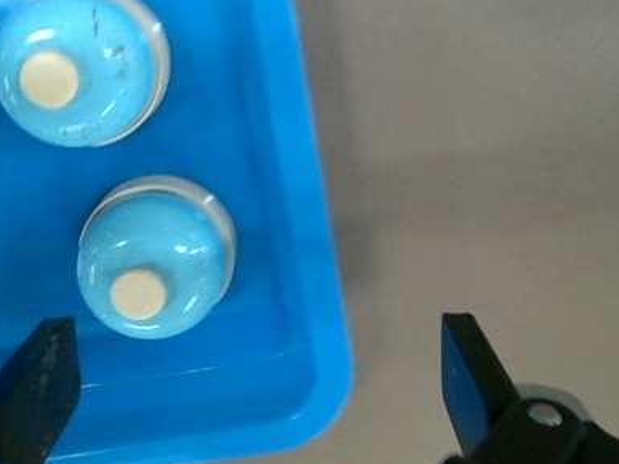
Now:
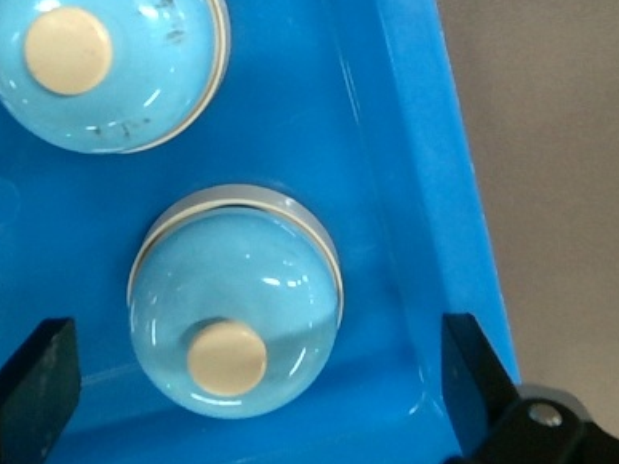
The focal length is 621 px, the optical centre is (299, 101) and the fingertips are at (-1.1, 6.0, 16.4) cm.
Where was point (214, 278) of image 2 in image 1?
[138, 240]
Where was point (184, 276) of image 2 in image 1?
[118, 237]
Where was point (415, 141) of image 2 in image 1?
[282, 164]
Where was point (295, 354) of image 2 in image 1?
[188, 296]
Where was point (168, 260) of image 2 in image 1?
[108, 224]
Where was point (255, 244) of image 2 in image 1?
[167, 218]
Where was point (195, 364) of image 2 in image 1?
[118, 297]
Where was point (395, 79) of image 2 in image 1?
[271, 119]
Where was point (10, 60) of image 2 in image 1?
[10, 80]
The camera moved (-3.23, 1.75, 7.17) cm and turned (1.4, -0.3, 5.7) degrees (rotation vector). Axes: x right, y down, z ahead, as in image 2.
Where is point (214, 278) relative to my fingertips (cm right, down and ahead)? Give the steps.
In image 1: (138, 240)
Lens distortion: small
With the camera's turn undone = (138, 240) rotated by (-1.4, 0.3, -5.7) degrees = (156, 271)
Parallax in x = 156 - 214 = -58 px
Pixels from centre = 156 - 299 = -143 px
Depth = (focal length * move right - pixels from centre * move ahead) / parallax = (621 * (-3.23) - (-143) * 7.17) / (-58) = (-2005.83 - (-1025.31)) / (-58) = -980.52 / (-58) = 16.9 cm
Right of the camera = (x - centre x) * depth / focal length = (214 - 299) * 16.9 / 621 = -2.3 cm
Down from the camera = (y - centre y) * depth / focal length = (278 - 101) * 16.9 / 621 = 4.8 cm
Offset = (right, down, depth) - fingertips = (-2.3, 4.8, 16.9) - (-1.1, 6.0, 16.4) = (-1.2, -1.2, 0.5) cm
Between the fingers? maybe
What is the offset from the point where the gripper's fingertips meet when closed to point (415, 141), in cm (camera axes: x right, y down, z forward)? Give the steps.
In image 1: (282, 164)
Lens distortion: small
With the camera's turn undone = (282, 164) rotated by (-1.4, 0.3, -5.7) degrees = (292, 181)
Parallax in x = 292 - 415 = -123 px
Pixels from centre = 292 - 299 = -7 px
Depth = (focal length * move right - pixels from centre * move ahead) / parallax = (621 * (-3.23) - (-7) * 7.17) / (-123) = (-2005.83 - (-50.19)) / (-123) = -1955.64 / (-123) = 15.9 cm
Right of the camera = (x - centre x) * depth / focal length = (415 - 299) * 15.9 / 621 = 3.0 cm
Down from the camera = (y - centre y) * depth / focal length = (141 - 101) * 15.9 / 621 = 1.0 cm
Offset = (right, down, depth) - fingertips = (3.0, 1.0, 15.9) - (-1.1, 6.0, 16.4) = (4.1, -5.0, -0.5) cm
Between the fingers? no
